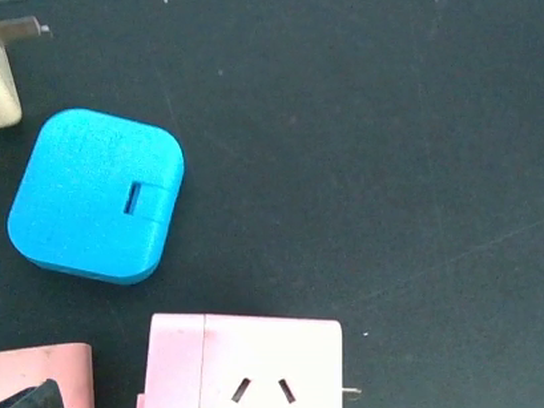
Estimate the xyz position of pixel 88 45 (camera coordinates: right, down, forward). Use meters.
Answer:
(-0.084, -0.072, 0.249)

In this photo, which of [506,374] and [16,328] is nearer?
[16,328]

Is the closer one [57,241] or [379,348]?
[57,241]

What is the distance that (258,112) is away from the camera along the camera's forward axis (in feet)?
0.824

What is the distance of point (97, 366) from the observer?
0.202 meters

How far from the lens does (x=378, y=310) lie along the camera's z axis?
22.7 centimetres

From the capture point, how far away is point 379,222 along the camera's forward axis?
241 mm

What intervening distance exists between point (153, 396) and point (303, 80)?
0.559 ft

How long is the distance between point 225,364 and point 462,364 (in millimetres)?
125

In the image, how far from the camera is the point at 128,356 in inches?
8.08

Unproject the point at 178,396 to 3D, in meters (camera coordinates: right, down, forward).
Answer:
(-0.026, 0.055, 0.146)

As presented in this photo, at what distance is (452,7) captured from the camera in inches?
11.53

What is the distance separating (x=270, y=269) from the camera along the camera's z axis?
226 millimetres

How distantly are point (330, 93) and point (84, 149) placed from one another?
11.8 cm

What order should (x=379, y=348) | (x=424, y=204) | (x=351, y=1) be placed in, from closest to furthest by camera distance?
1. (x=379, y=348)
2. (x=424, y=204)
3. (x=351, y=1)

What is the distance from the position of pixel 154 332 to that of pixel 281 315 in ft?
0.258

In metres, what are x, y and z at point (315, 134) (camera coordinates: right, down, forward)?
(0.021, -0.033, 0.252)

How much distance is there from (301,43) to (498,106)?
0.110m

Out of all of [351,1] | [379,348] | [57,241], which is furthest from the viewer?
[351,1]

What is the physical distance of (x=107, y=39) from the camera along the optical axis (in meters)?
0.252

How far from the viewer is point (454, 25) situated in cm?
28.9

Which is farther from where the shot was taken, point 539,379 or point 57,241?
point 539,379

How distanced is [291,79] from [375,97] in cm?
4.3
